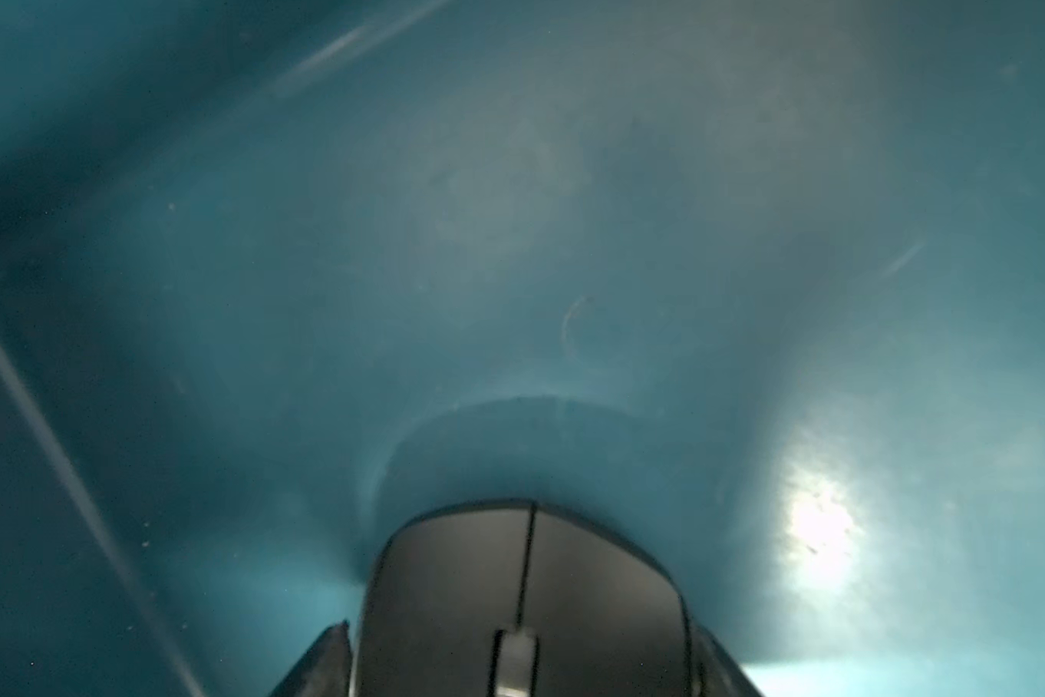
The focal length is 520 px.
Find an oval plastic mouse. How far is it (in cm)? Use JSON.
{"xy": [525, 693], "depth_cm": 8.4}
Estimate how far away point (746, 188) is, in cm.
7.7
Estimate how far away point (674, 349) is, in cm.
8.5
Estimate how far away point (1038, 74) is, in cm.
6.6
